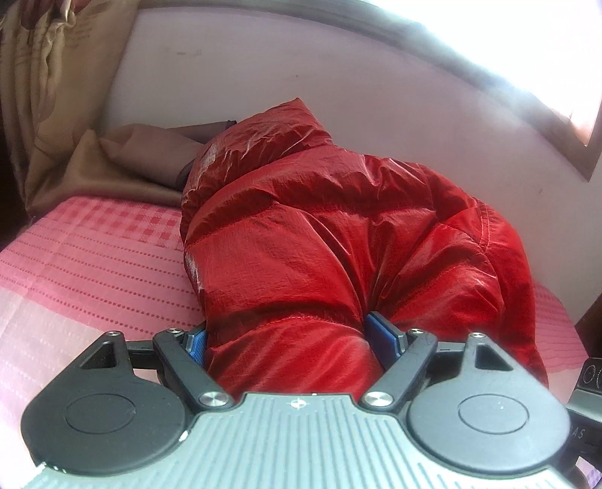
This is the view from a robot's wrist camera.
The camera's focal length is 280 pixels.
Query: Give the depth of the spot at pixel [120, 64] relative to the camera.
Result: 0.37 m.
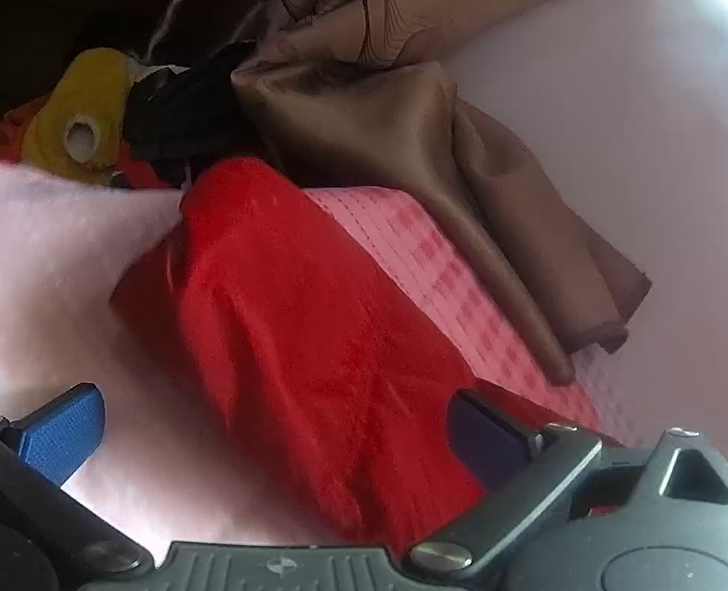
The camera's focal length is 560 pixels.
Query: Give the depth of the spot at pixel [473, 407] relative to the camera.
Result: 0.13 m.
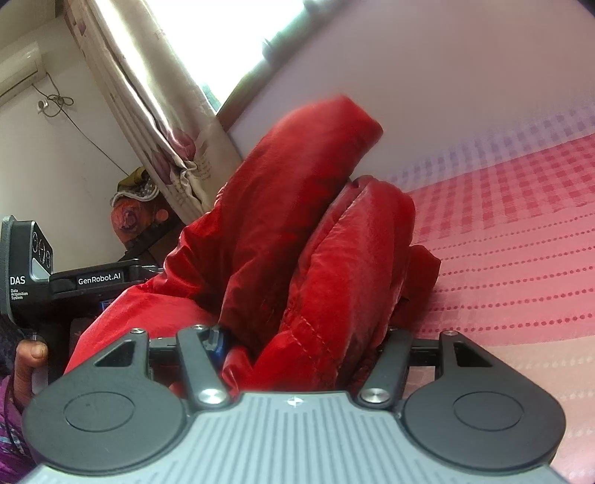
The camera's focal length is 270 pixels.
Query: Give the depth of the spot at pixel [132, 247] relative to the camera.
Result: 1.04 m.
